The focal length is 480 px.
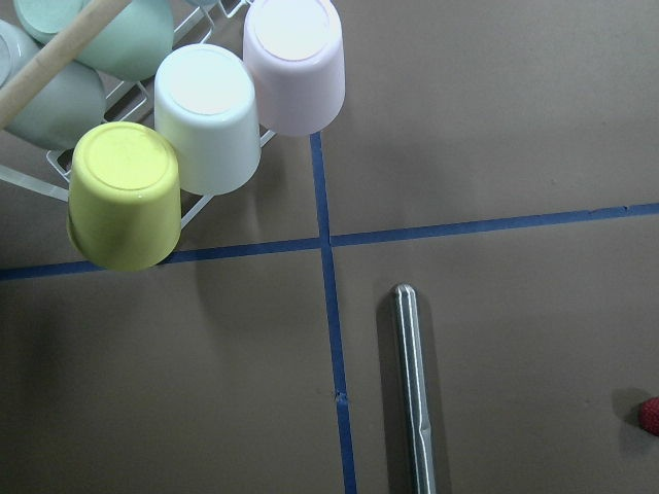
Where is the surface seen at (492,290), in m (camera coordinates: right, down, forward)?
(0.140, 0.035, 0.413)

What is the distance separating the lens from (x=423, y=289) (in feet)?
1.358

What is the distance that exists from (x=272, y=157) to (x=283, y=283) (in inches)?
4.44

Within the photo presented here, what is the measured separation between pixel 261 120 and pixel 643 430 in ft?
1.306

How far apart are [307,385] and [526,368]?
0.186m

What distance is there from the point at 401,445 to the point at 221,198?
26.2 cm

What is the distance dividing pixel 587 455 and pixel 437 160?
28.0 cm

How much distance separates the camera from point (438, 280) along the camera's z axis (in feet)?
1.360

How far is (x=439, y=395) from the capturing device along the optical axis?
15.93 inches

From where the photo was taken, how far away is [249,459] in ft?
1.320

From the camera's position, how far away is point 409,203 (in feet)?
1.384

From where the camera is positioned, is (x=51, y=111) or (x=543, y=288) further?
(x=543, y=288)

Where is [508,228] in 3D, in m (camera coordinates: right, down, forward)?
(0.155, -0.018, 0.418)

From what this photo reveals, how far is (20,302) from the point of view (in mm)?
419

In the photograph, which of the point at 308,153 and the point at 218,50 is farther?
the point at 308,153

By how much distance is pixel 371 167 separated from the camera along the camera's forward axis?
1.396 ft

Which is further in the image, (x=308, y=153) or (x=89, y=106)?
(x=308, y=153)

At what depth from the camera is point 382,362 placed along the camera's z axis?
16.07 inches

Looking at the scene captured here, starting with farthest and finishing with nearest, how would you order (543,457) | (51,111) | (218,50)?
(543,457)
(51,111)
(218,50)

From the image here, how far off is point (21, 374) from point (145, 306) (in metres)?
0.122

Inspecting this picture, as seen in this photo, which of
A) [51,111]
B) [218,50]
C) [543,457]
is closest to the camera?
[218,50]

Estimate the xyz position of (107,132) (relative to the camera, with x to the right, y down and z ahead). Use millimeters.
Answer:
(-129, -68, 277)

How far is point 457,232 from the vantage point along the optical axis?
41.9cm
